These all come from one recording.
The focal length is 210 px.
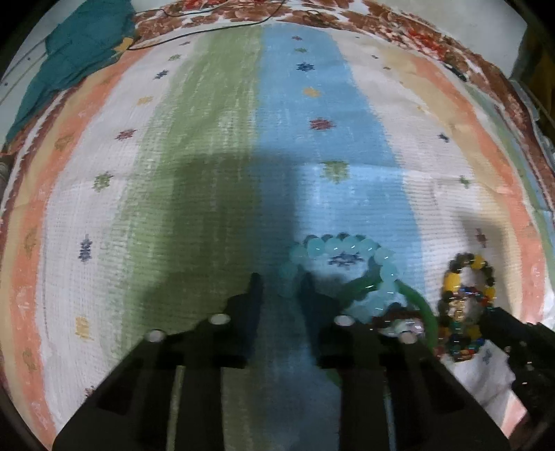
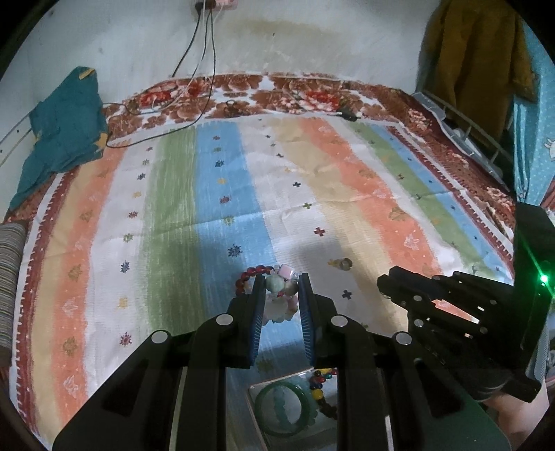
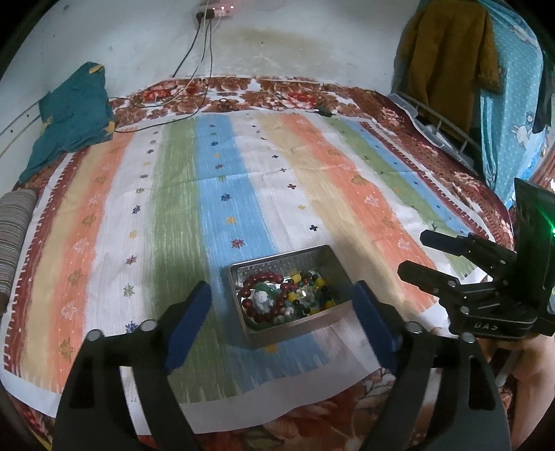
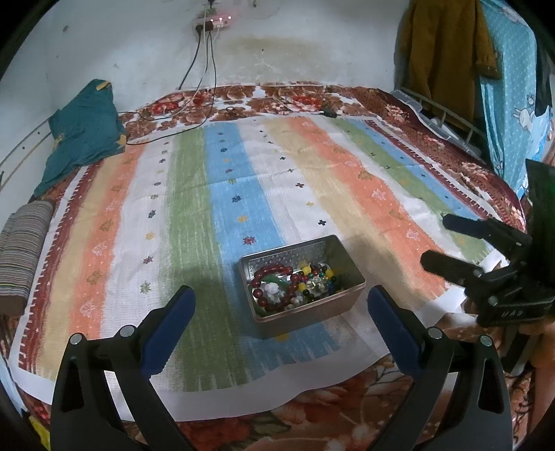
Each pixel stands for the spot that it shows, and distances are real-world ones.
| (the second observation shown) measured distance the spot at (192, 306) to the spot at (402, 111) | 112.8 centimeters |
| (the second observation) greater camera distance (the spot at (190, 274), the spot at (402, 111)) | The spot at (402, 111) |
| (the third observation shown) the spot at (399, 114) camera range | 98.1 centimeters |
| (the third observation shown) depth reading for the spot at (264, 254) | 33.8 centimeters |
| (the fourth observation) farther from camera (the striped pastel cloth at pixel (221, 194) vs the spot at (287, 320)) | The striped pastel cloth at pixel (221, 194) |
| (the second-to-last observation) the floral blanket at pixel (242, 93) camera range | 79.8 centimeters |
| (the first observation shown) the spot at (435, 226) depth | 13.4 centimeters |
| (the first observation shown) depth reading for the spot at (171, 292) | 10.8 centimeters |
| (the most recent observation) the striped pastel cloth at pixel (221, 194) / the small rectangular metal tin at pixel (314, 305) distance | 31.5 centimeters |
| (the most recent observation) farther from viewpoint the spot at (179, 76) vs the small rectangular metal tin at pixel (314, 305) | The spot at (179, 76) |
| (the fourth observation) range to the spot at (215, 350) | 22.8 centimeters |
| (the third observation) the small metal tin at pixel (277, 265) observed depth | 28.1 centimeters |
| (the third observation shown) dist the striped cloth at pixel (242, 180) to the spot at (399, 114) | 110.3 centimeters |
